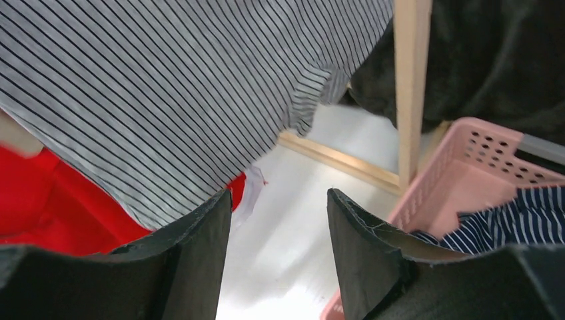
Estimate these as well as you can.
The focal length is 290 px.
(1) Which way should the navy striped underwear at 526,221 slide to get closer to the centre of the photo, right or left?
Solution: left
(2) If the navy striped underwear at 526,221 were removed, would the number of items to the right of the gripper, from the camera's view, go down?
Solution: yes
